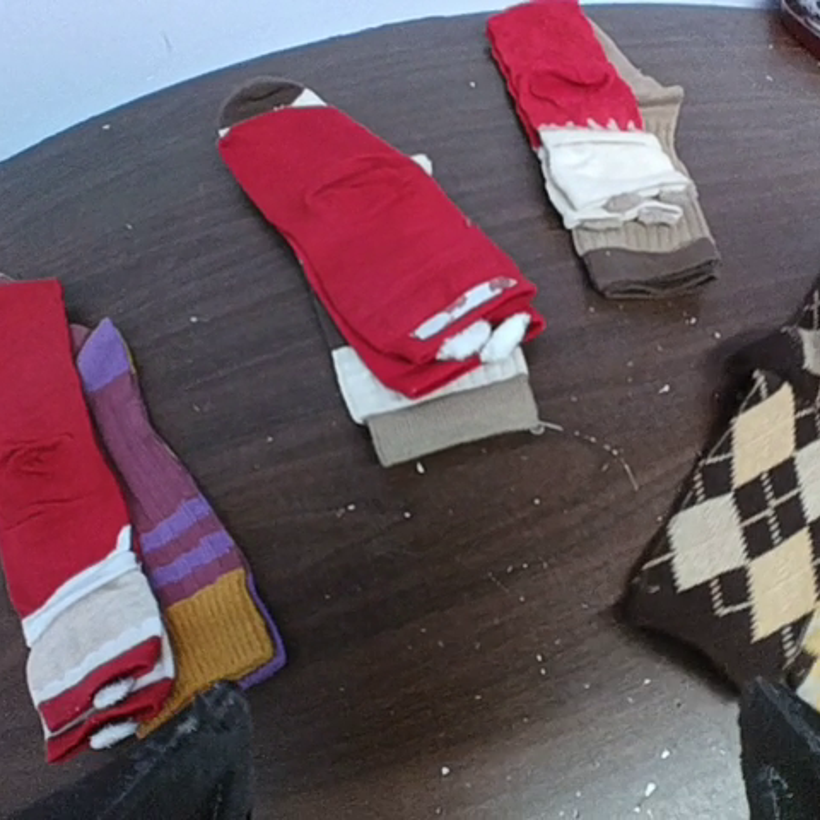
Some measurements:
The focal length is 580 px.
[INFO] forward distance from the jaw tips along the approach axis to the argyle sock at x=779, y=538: 0.13 m.
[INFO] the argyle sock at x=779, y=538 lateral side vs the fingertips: Right.
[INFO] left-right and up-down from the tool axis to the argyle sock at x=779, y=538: Right by 0.13 m, then down by 0.06 m.
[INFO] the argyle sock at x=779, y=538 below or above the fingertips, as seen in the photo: Above.
